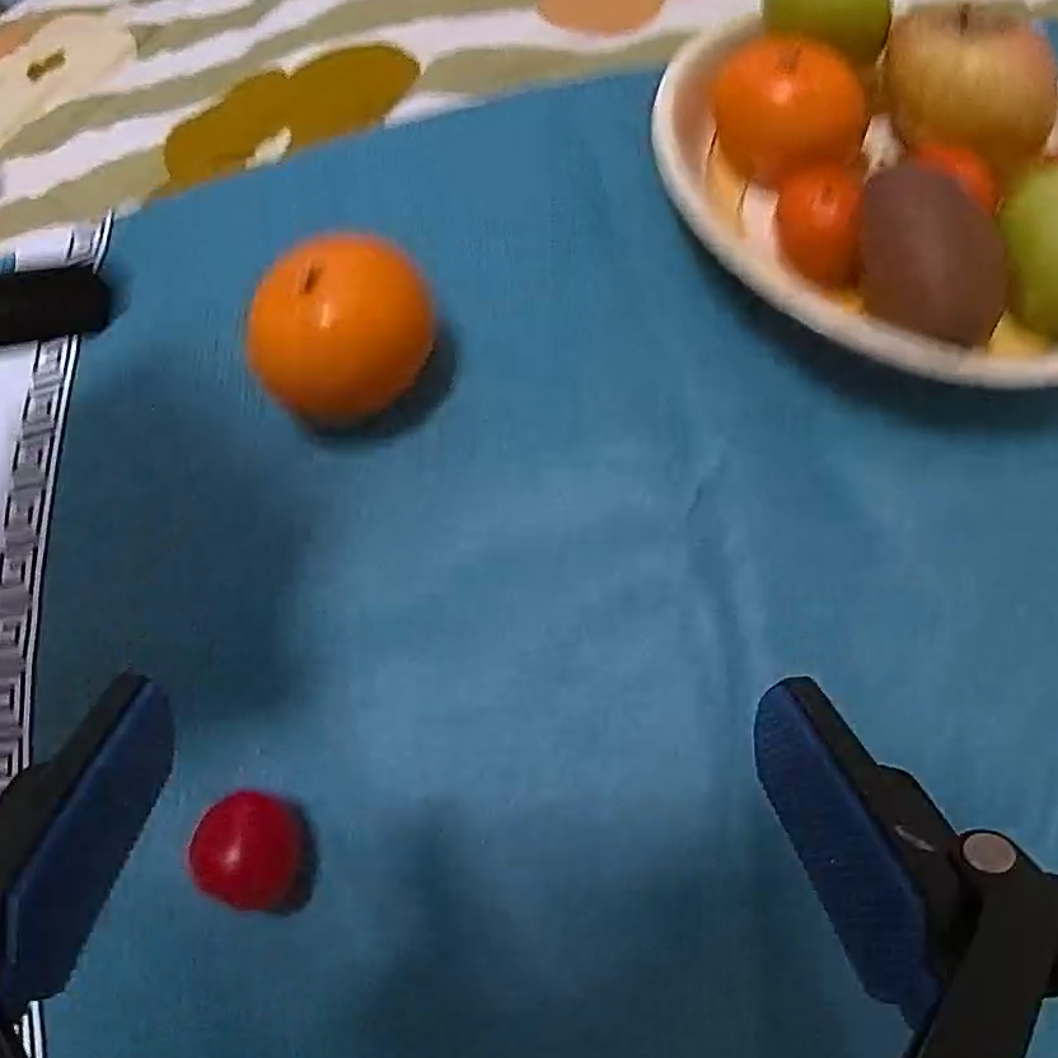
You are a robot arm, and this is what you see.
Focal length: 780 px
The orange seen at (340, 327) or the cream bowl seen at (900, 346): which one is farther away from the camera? The orange.
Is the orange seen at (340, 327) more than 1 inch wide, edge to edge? Yes.
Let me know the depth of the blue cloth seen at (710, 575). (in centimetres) 21.0 centimetres.
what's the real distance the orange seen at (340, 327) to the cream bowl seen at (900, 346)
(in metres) 0.160 metres.
